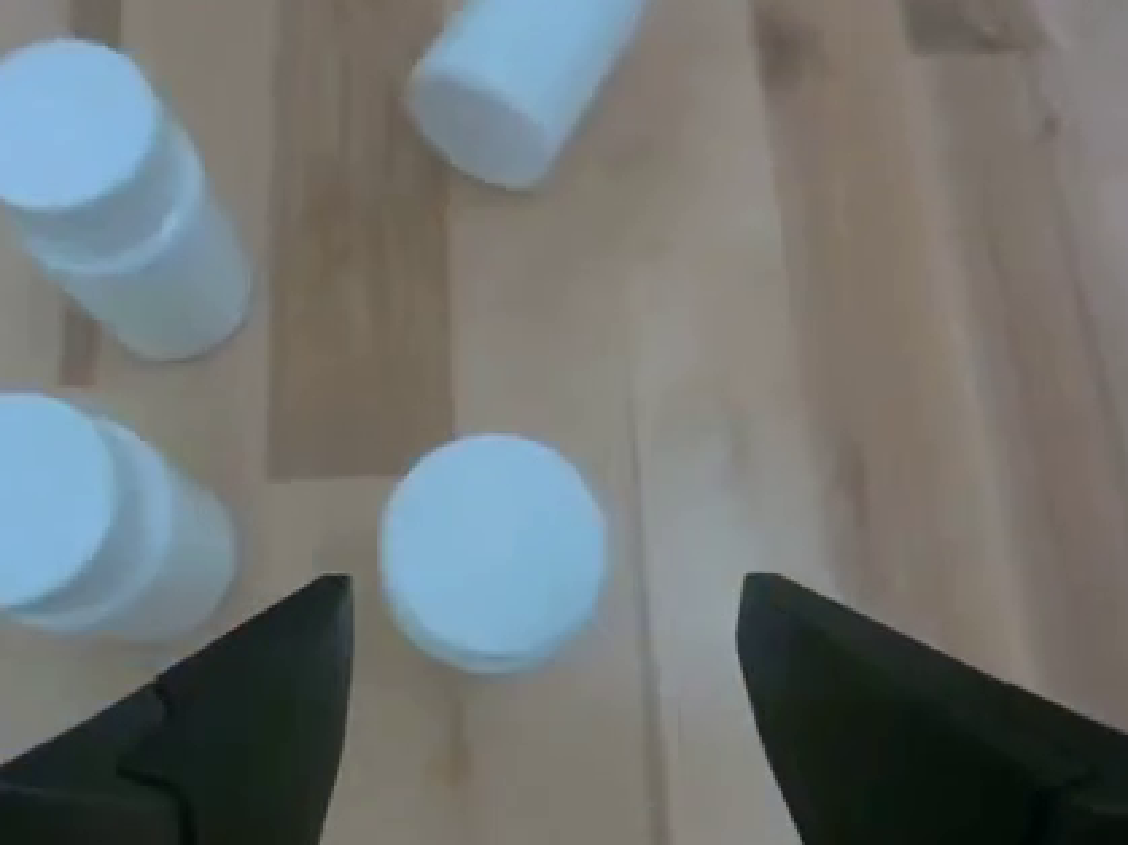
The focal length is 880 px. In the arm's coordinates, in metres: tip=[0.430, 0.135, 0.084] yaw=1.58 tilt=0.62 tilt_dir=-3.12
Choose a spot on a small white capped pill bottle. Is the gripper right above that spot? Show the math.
Small white capped pill bottle: pixel (491, 544)
Going straight down, the gripper lands at: (535, 623)
Offset right in the picture ≈ -0.007 m
Offset up in the picture ≈ 0.012 m
Picture right, in the arm's axes = (cos(yaw), sin(yaw)) = (cos(1.58), sin(1.58)) = (-0.009, 1.000)
Picture up, in the arm's axes = (-sin(yaw), cos(yaw)) = (-1.000, -0.009)
Move = offset right · picture right + offset up · picture up = -0.007 · (-0.009, 1.000) + 0.012 · (-1.000, -0.009) = (-0.012, -0.007) m
Goal = tip + move = (0.430, 0.135) + (-0.012, -0.007) = (0.418, 0.128) m
Length of the move = √((-0.012)² + (-0.007)²) = 0.014 m
Lined up (within 0.02 m)? 0.014 < 0.02, so yes
